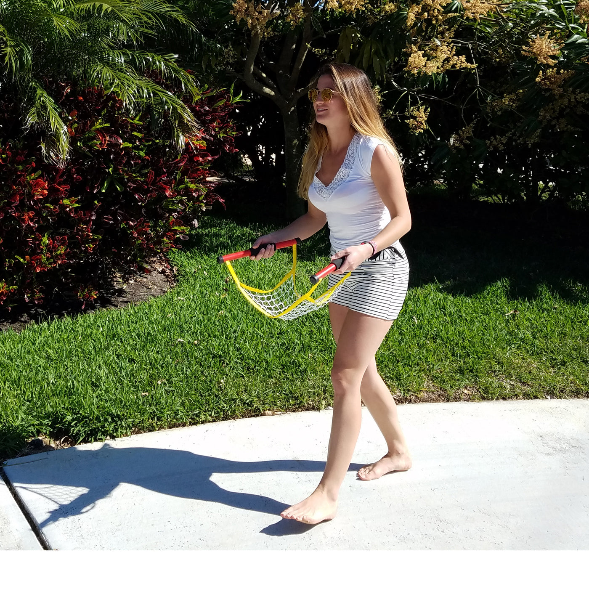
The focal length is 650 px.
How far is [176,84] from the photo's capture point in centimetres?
578

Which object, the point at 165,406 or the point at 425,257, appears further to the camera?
the point at 425,257

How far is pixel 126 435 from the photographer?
3445mm

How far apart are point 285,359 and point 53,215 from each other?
1.98 m

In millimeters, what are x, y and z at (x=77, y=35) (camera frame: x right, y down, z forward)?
(-1637, -1955, 4891)

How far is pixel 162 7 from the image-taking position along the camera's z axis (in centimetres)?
577

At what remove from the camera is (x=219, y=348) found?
4.29 metres

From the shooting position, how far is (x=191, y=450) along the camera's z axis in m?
3.33

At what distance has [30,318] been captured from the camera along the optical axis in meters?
4.98

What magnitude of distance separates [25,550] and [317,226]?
73.2 inches

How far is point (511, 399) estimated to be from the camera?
4.04 m

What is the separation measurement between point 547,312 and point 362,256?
326 centimetres

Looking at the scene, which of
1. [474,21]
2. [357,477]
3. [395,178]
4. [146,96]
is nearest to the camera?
[395,178]

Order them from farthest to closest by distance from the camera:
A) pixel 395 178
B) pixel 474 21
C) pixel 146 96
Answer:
pixel 474 21 → pixel 146 96 → pixel 395 178

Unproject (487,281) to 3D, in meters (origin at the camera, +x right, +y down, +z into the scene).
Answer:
(1.75, -0.12, 5.89)

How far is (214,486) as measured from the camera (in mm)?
3041

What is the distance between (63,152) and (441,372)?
289 centimetres

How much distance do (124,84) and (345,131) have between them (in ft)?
7.98

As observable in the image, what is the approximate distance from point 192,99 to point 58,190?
5.98 ft

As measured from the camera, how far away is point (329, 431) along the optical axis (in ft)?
11.8

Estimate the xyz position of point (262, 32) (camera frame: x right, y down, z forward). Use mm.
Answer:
(-301, -2454, 6070)

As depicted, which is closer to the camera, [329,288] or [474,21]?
[329,288]

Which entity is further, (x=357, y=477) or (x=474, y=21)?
(x=474, y=21)
